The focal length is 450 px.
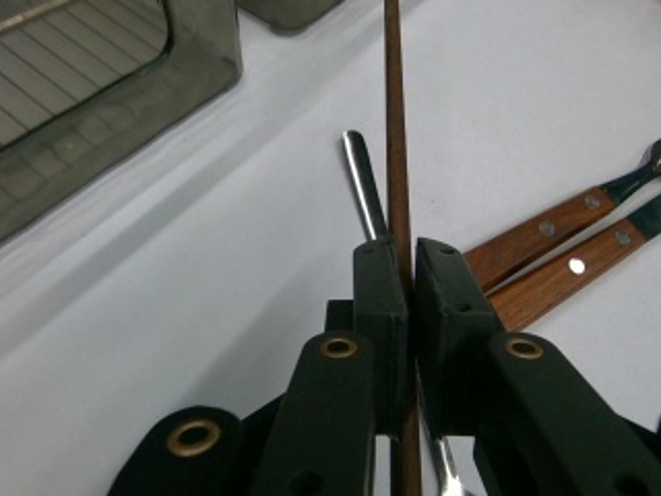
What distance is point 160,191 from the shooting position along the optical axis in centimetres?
17.0

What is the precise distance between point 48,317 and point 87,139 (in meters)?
0.06

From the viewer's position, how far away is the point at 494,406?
6.5 centimetres

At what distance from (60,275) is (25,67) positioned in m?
0.10

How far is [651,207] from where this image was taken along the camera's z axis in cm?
17.8

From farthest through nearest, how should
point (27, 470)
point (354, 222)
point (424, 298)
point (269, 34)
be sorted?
point (269, 34), point (354, 222), point (27, 470), point (424, 298)

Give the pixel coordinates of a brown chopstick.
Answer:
(397, 125)

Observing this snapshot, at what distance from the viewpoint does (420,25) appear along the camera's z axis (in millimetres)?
230

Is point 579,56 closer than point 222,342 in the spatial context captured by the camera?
No

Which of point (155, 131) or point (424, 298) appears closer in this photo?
point (424, 298)

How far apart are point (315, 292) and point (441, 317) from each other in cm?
8.6

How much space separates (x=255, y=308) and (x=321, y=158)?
0.226 feet

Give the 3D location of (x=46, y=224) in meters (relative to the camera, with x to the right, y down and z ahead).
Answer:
(-0.097, -0.008, 0.160)

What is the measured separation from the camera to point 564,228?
0.17 m

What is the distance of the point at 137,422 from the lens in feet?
0.44

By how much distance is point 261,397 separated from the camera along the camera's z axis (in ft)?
0.45

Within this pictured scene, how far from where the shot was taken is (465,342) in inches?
2.84

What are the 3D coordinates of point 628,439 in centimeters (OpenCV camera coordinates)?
(3.4, 2.2, 4.9)
